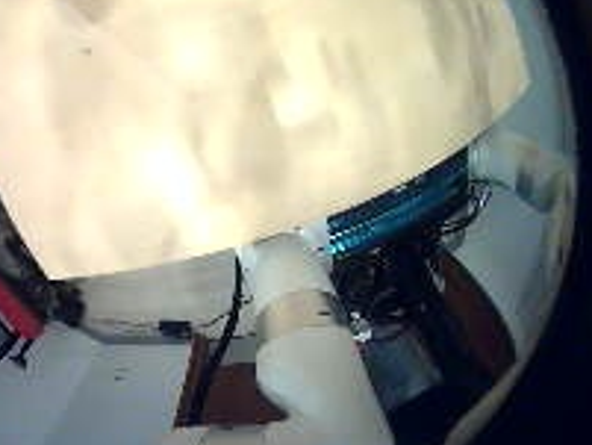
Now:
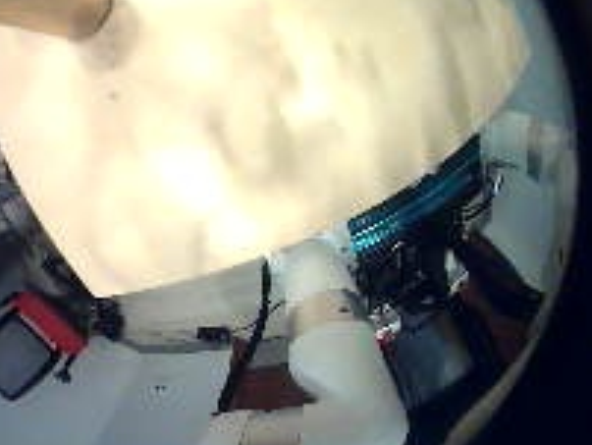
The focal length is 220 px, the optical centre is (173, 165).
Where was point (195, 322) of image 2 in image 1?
[157, 314]
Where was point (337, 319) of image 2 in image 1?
[314, 323]
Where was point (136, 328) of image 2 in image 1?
[96, 316]
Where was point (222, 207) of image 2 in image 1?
[196, 191]
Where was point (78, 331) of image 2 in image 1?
[37, 315]
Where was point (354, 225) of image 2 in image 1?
[332, 225]
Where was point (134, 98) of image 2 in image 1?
[115, 62]
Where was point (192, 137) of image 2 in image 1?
[173, 109]
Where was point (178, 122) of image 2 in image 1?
[159, 92]
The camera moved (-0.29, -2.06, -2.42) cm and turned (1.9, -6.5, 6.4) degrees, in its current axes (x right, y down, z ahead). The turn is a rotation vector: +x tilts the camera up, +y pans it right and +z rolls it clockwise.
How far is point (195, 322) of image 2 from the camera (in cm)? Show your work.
In image 1: (157, 314)
Lens distortion: too large to triangulate
Depth: about 139.2 cm
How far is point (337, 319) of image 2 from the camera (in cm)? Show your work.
In image 1: (314, 323)
Lens distortion: too large to triangulate
Depth: about 15.3 cm
